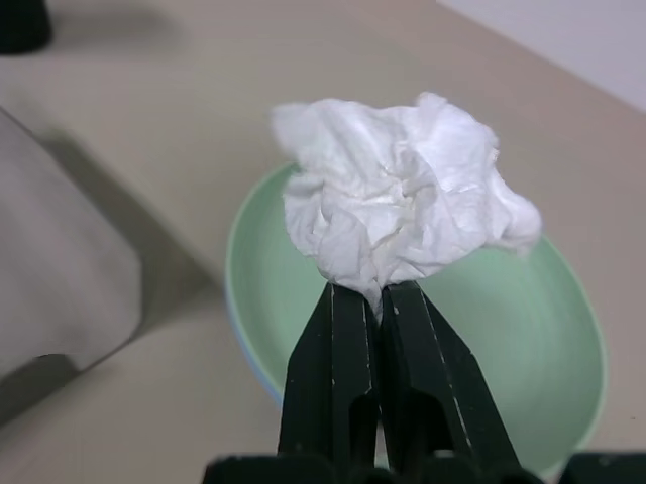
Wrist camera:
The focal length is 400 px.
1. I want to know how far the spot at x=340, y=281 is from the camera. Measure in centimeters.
The distance from the camera to the spot at x=340, y=281 is 8.4 centimeters.
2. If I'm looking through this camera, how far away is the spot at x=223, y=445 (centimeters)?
The spot at x=223, y=445 has a depth from the camera of 15.9 centimeters.
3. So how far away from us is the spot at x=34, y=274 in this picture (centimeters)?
The spot at x=34, y=274 has a depth from the camera of 18.1 centimeters.
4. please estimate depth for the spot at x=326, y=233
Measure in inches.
The z-distance from the camera to the spot at x=326, y=233 is 3.5 inches.
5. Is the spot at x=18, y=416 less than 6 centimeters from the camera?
No
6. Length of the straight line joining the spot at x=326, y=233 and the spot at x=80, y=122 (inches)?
From the spot at x=326, y=233 to the spot at x=80, y=122 it is 9.2 inches.
